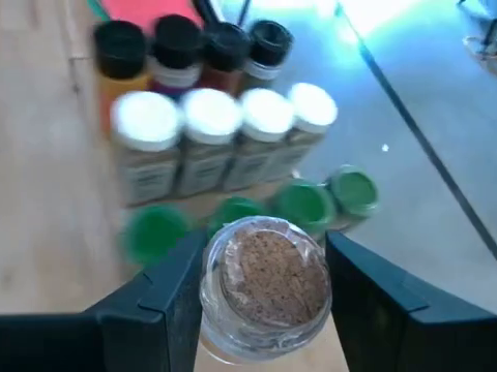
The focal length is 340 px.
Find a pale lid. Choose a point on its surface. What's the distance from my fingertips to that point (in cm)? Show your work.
Where the fingertips would meet: pixel (264, 245), depth: about 10.9 cm
Pale lid: pixel (146, 127), depth: about 22.9 cm
Forward = object depth - fingertip depth = 22.9 - 10.9 = 12.0 cm
Right of the fingertips: about -6.9 cm
Down from the fingertips: about -5.9 cm
Total distance = sqrt(forward^2 + right^2 + down^2) = sqrt(12.0^2 + (-6.9)^2 + (-5.9)^2) = 15.0 cm
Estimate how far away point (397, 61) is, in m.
2.08
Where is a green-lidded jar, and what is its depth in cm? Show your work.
Position in the image: (159, 226)
Opposite edges: (129, 255), (175, 208)
Span in pixels = sqrt((175 - 129)^2 + (255 - 208)^2) = 66 px
Physical span: about 3.8 cm
Distance = focal length * physical span / span in pixels = 340 * 3.8 / 66 = 19.6 cm
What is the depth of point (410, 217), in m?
1.51
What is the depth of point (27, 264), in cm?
30.6
